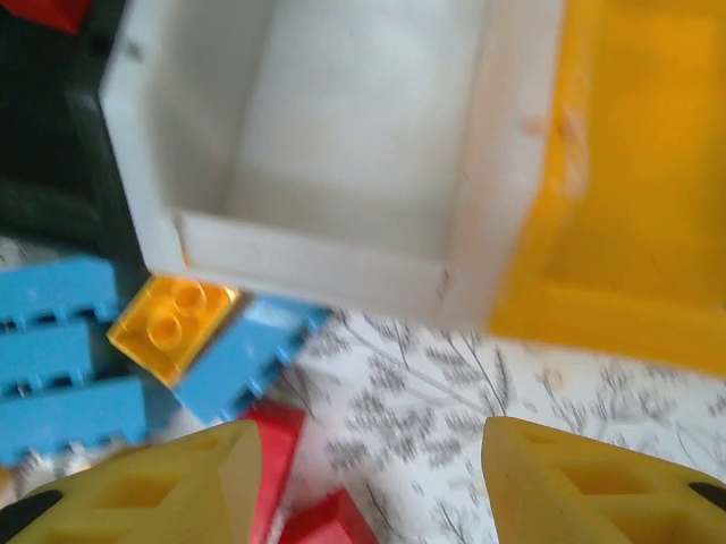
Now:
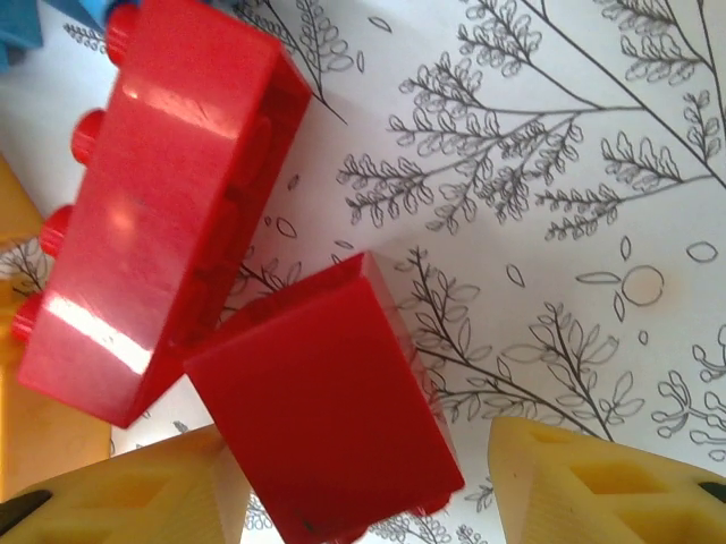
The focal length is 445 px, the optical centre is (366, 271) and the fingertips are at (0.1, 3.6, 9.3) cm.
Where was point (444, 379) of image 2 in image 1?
out of view
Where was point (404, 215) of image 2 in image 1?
[358, 467]
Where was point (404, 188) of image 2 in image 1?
[357, 454]
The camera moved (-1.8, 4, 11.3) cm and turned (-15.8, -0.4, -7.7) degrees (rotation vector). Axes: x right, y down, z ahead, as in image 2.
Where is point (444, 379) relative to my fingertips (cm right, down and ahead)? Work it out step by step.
Match in image 1: out of view, so can't triangulate
Estimated depth ~ 10.0 cm
Right of the camera = (x - centre x) * depth / focal length = (444 - 366) * 10.0 / 445 = 1.8 cm
Down from the camera = (y - centre y) * depth / focal length = (379 - 271) * 10.0 / 445 = 2.4 cm
From the fingertips = (right, down, depth) - fingertips = (1.8, 2.4, 10.0) - (0.1, 3.6, 9.3) = (1.7, -1.2, 0.7) cm
Would closing now pinch that exact spot? maybe
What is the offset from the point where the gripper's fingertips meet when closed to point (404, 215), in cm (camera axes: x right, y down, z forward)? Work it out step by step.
Match in image 1: (358, 467)
Lens distortion: small
Without the rotation = (358, 467) rotated by (15.8, 0.4, 7.7) degrees = (345, 331)
Parallax in y = 331 - 215 = 116 px
Pixels from centre = 331 - 271 = 60 px
Depth = (focal length * move down - pixels from centre * move ahead) / parallax = (445 * 4 - 60 * 11.3) / 116 = (1780 - 678) / 116 = 1102 / 116 = 9.5 cm
Right of the camera = (x - centre x) * depth / focal length = (404 - 366) * 9.5 / 445 = 0.8 cm
Down from the camera = (y - centre y) * depth / focal length = (215 - 271) * 9.5 / 445 = -1.2 cm
From the fingertips = (right, down, depth) - fingertips = (0.8, -1.2, 9.5) - (0.1, 3.6, 9.3) = (0.7, -4.8, 0.2) cm
Would closing now pinch that exact spot? no
